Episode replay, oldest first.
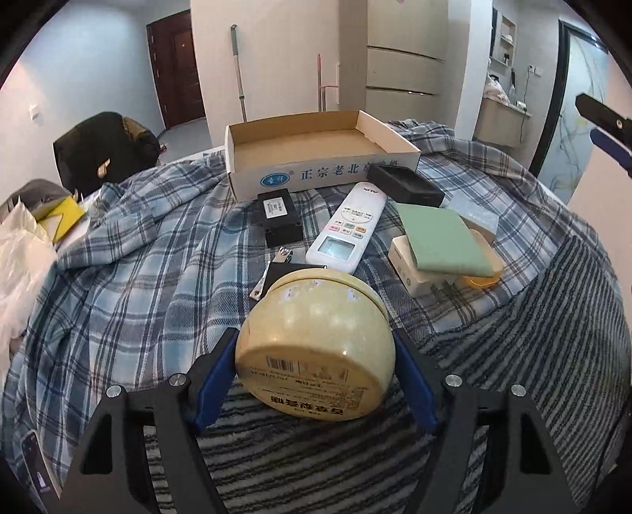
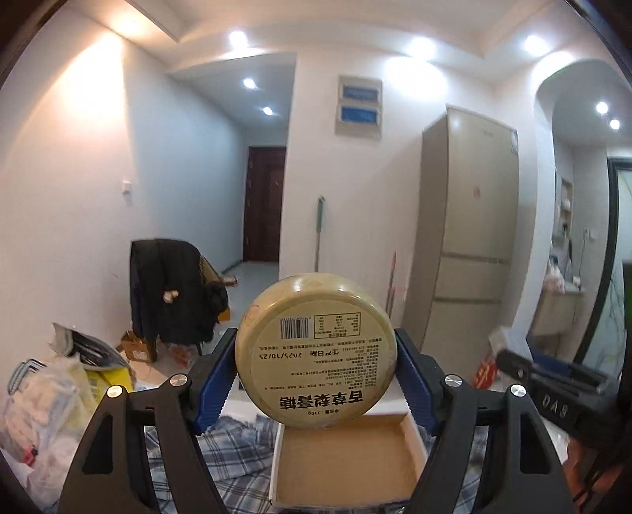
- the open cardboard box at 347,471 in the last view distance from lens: 29 cm.
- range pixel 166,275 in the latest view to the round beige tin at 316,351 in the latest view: 144 cm.
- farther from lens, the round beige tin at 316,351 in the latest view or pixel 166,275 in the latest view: Pixel 166,275 in the latest view.
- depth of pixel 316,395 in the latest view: 8 cm.
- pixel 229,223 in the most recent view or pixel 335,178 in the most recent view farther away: Pixel 229,223 in the most recent view.
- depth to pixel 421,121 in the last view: 140 cm.
